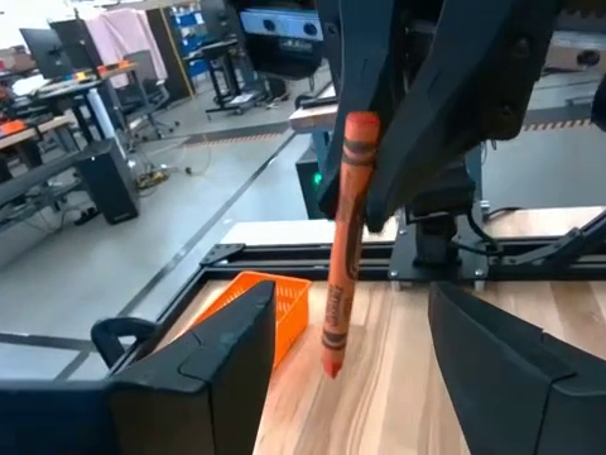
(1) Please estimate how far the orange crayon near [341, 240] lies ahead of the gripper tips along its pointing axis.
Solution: 8 mm
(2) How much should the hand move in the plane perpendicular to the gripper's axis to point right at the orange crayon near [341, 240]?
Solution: left: 4 mm, up: 14 mm
